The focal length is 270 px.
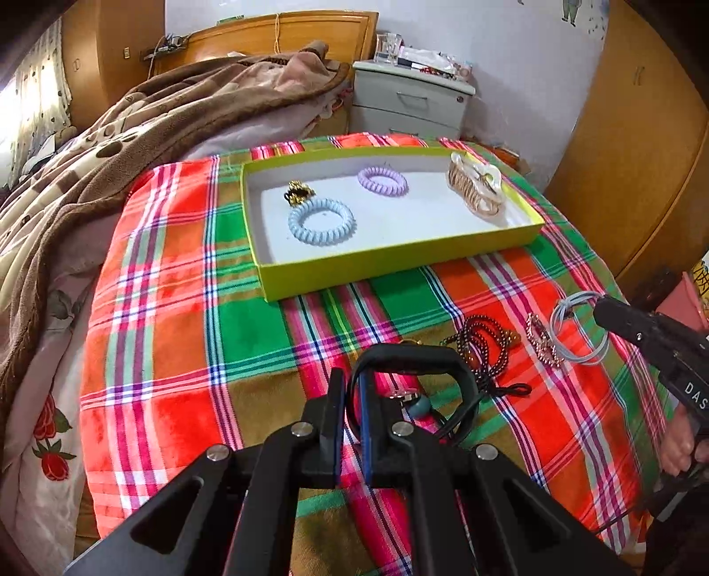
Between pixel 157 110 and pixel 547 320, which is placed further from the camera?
pixel 157 110

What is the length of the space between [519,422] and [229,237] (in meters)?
0.259

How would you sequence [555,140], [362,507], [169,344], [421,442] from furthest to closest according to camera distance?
[555,140] → [169,344] → [362,507] → [421,442]

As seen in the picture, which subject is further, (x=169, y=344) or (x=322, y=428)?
(x=169, y=344)

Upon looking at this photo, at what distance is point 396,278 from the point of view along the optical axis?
199 mm

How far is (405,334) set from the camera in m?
0.172

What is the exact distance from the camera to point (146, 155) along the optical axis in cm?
31.3

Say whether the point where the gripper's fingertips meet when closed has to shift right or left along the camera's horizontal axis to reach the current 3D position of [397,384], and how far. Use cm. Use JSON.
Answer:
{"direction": "right", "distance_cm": 2.8}

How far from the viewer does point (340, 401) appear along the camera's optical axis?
9.4 centimetres

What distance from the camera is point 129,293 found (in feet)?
0.543

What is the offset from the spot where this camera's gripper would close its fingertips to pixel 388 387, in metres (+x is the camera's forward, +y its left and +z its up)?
(0.022, -0.022, -0.013)

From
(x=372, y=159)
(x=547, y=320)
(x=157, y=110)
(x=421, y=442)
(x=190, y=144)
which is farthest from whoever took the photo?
(x=157, y=110)

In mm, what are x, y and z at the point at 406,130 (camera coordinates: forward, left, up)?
(778, -190, 591)

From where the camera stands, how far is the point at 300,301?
0.592 ft

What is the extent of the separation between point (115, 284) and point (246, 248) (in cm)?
12.5

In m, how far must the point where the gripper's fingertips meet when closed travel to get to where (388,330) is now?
0.052

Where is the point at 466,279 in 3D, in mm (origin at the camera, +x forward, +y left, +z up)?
(207, -94, 20)

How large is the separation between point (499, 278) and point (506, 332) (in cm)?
6.1

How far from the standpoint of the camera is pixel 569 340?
183 mm

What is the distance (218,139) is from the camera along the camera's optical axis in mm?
397

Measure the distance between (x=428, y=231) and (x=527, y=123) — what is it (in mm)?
1308

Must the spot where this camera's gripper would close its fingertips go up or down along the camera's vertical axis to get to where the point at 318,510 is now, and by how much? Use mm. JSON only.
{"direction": "down", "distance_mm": 70}

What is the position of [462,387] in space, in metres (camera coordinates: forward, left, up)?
(0.121, -0.055, -0.040)

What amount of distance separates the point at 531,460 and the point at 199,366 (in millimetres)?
217

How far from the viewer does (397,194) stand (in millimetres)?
255

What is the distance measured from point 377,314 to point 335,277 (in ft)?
0.122

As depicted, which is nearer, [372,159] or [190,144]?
[372,159]
